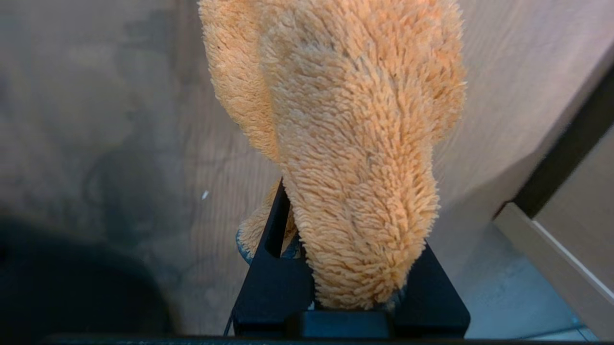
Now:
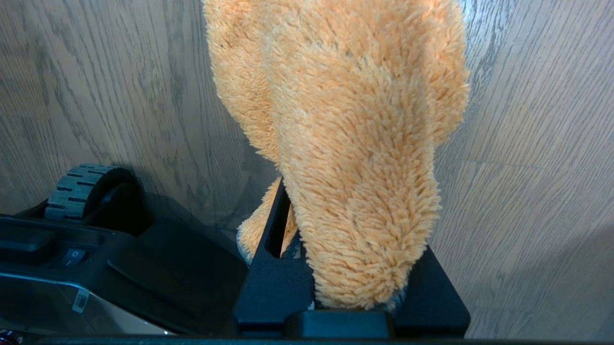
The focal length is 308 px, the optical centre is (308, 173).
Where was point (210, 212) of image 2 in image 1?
[83, 238]
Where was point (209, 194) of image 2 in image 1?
[77, 220]
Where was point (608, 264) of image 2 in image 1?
[472, 214]
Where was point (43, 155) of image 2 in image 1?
out of view
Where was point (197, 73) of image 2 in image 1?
[11, 79]
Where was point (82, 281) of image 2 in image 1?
out of view
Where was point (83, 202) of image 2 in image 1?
out of view
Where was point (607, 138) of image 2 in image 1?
[473, 118]
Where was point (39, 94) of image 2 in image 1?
out of view
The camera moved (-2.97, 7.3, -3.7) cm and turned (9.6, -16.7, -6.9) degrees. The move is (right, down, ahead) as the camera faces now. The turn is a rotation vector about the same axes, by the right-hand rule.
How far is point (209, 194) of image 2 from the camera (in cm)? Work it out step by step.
In image 1: (77, 220)
Lens distortion: small
Corrected for the turn = (77, 220) rotated by (-9.6, 16.7, 6.9) degrees = (184, 243)
Disparity in y = 243 − 194 = 49 px
Pixels from centre = 243 − 173 = 70 px
Depth = (focal length × move down − pixels from centre × move ahead) / disparity = (308 × 7.3 − 70 × (-3.7)) / 49 = (2248.4 − (-259)) / 49 = 2507.4 / 49 = 51.2 cm
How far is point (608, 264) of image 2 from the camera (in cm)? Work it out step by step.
In image 1: (472, 214)
Lens distortion: small
Corrected for the turn = (472, 214) rotated by (-9.6, 16.7, 6.9) degrees = (614, 318)
Disparity in y = 318 − 264 = 54 px
Pixels from centre = 318 − 173 = 145 px
Depth = (focal length × move down − pixels from centre × move ahead) / disparity = (308 × 7.3 − 145 × (-3.7)) / 54 = (2248.4 − (-536.5)) / 54 = 2784.9 / 54 = 51.6 cm
